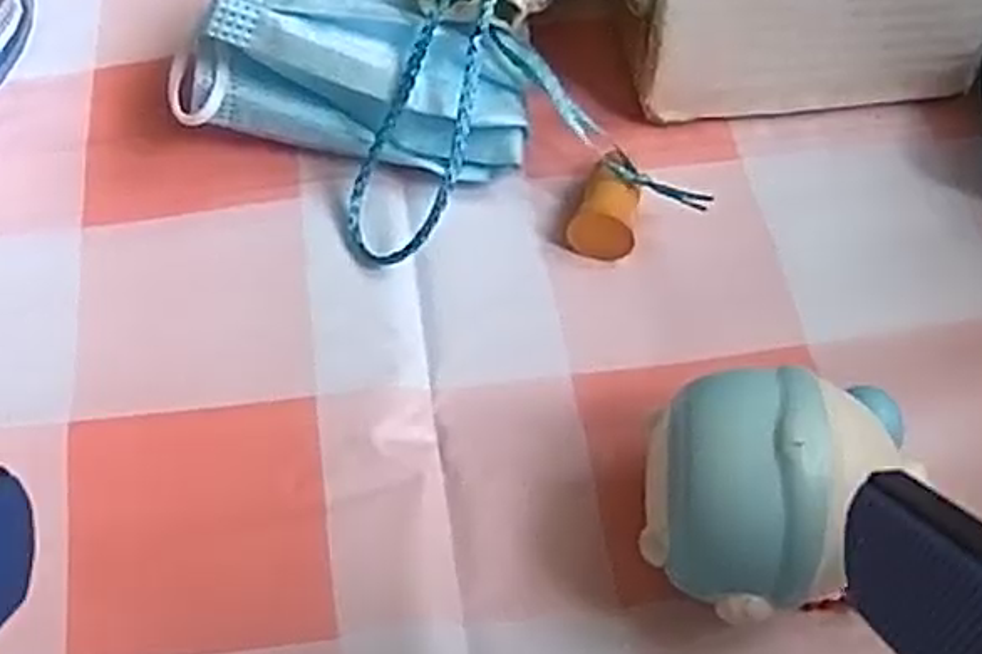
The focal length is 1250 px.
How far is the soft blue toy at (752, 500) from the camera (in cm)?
22.4
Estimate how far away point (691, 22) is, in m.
0.290
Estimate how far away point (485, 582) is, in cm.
23.7
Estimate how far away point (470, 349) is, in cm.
27.4
